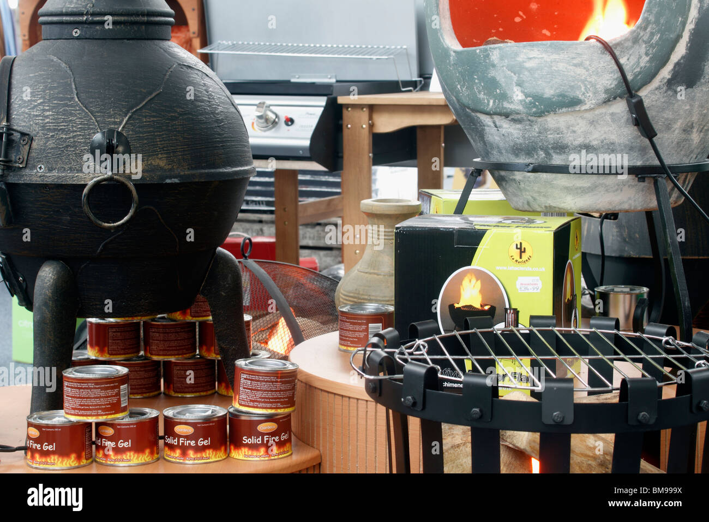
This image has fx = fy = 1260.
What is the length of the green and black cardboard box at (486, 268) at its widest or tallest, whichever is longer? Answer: About 27 cm.
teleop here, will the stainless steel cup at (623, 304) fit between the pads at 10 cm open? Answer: Yes.
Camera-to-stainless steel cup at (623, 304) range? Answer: About 219 cm.
